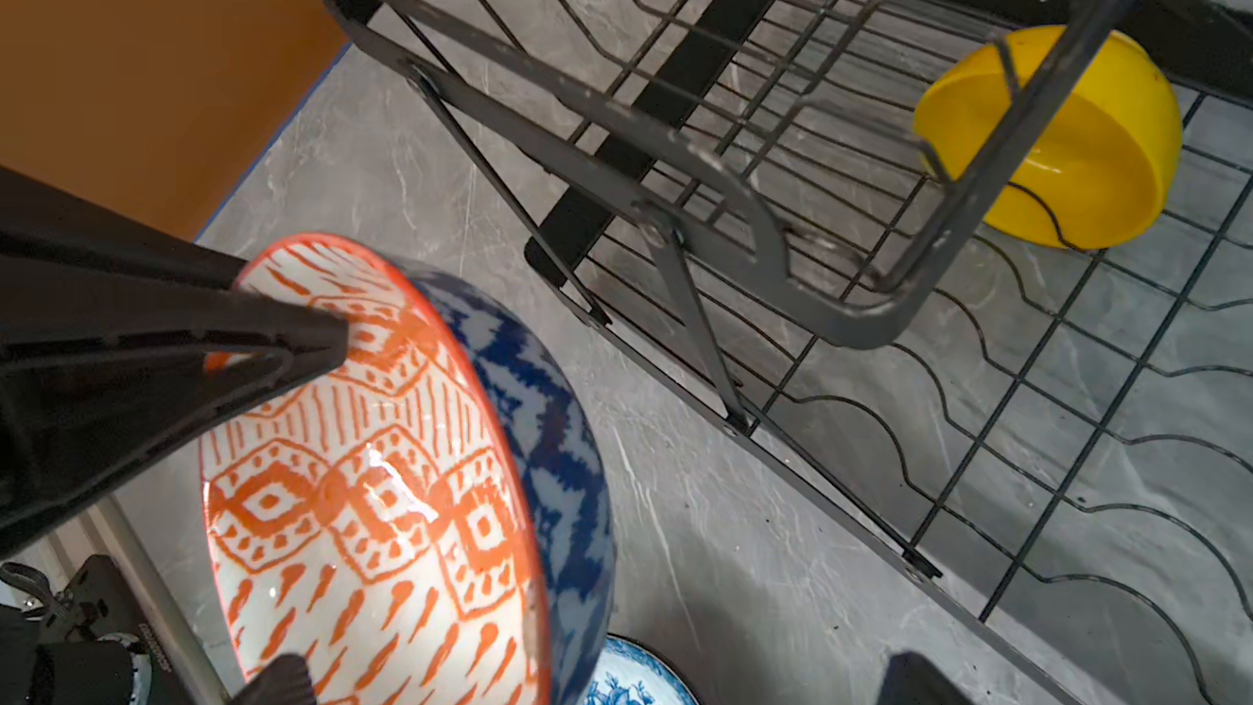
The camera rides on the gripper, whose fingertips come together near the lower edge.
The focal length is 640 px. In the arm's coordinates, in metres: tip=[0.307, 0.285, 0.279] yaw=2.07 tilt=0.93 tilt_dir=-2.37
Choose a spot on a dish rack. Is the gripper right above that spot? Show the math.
Dish rack: pixel (1188, 449)
Spot straight below the gripper: (773, 639)
Error right in the picture ≈ 0.195 m
Error up in the picture ≈ 0.075 m
Picture right, in the arm's axes = (cos(yaw), sin(yaw)) = (cos(2.07), sin(2.07)) = (-0.479, 0.878)
Picture up, in the arm's axes = (-sin(yaw), cos(yaw)) = (-0.878, -0.479)
Move = error right × picture right + error up × picture up = 0.195 × (-0.479, 0.878) + 0.075 × (-0.878, -0.479) = (-0.159, 0.135) m
Target = tip + move = (0.307, 0.285) + (-0.159, 0.135) = (0.148, 0.420) m
Distance to move = √((-0.159)² + 0.135²) = 0.209 m
Lined up (within 0.02 m)? 0.209 ≥ 0.02, so no
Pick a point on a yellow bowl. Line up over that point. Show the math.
Yellow bowl: pixel (1099, 168)
Spot straight below the gripper: (773, 639)
Error right in the picture ≈ 0.171 m
Error up in the picture ≈ 0.184 m
Picture right, in the arm's axes = (cos(yaw), sin(yaw)) = (cos(2.07), sin(2.07)) = (-0.479, 0.878)
Picture up, in the arm's axes = (-sin(yaw), cos(yaw)) = (-0.878, -0.479)
Move = error right × picture right + error up × picture up = 0.171 × (-0.479, 0.878) + 0.184 × (-0.878, -0.479) = (-0.243, 0.062) m
Target = tip + move = (0.307, 0.285) + (-0.243, 0.062) = (0.064, 0.347) m
Distance to move = √((-0.243)² + 0.062²) = 0.251 m
Lined up to begin with (within 0.02 m)? 0.251 ≥ 0.02, so no
